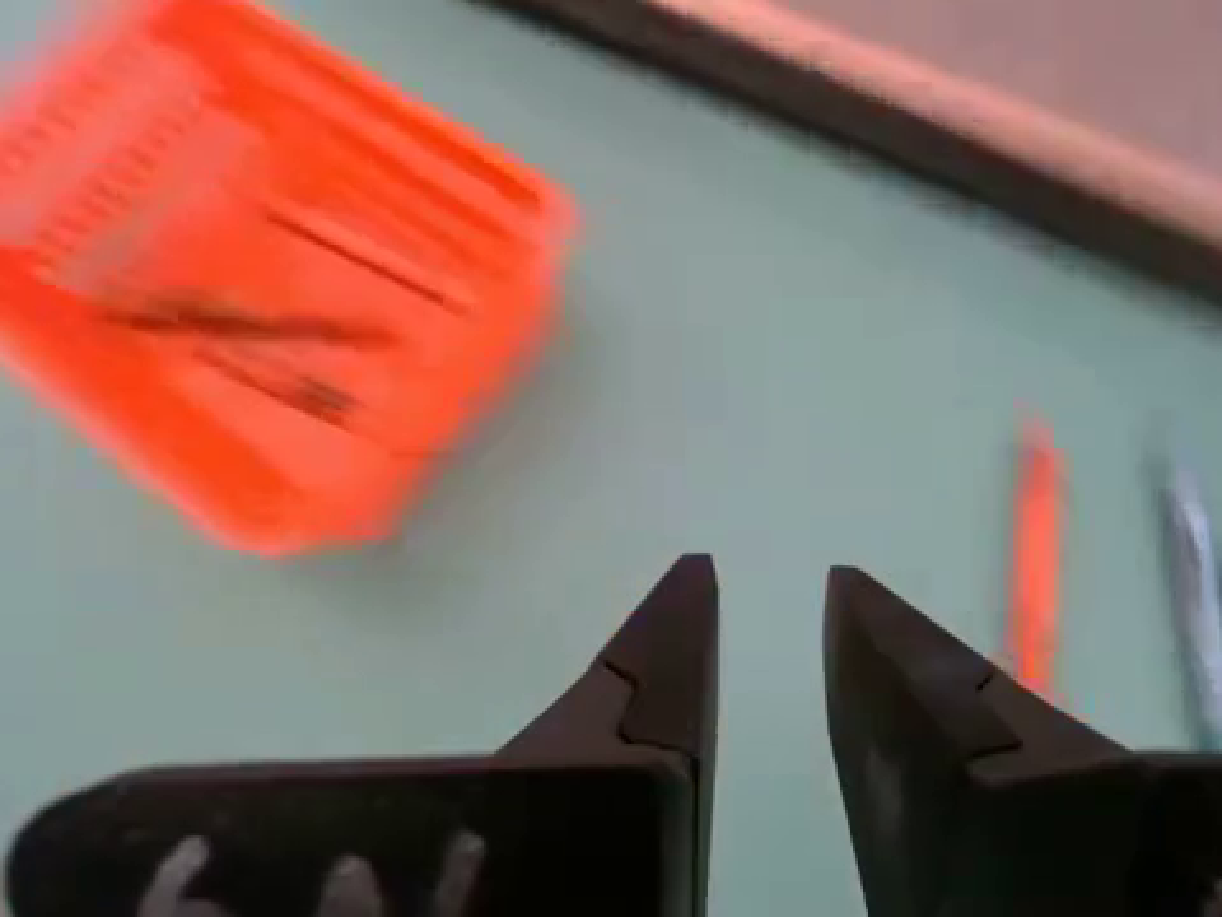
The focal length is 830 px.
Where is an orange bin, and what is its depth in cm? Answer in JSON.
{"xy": [230, 268], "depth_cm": 27.4}
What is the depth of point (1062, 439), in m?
0.239
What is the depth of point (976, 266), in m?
0.260
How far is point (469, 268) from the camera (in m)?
0.266
